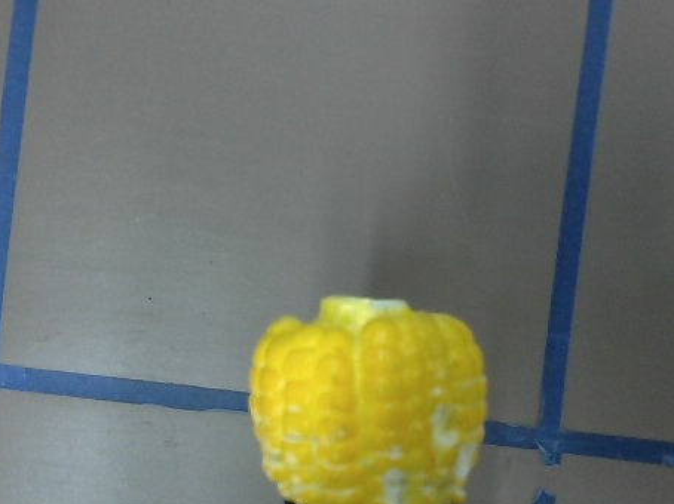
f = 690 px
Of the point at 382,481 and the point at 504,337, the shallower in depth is the point at 382,481.
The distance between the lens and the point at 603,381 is 29.3 centimetres.
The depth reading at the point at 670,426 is 29.4 centimetres.
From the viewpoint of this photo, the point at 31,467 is 28.2 centimetres away.
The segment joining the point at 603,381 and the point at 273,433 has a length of 19.8 centimetres.
